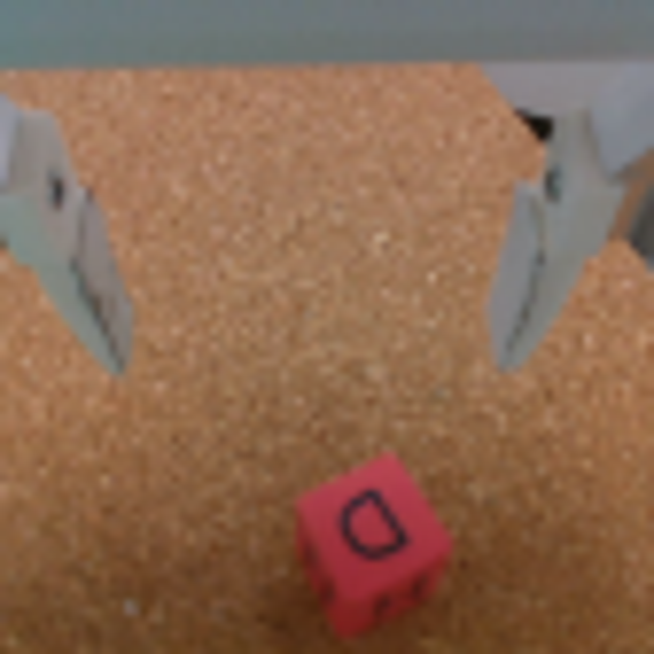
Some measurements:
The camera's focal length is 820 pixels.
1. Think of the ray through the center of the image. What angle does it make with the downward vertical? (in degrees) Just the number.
36
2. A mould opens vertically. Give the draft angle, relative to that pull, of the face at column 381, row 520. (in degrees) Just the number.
88
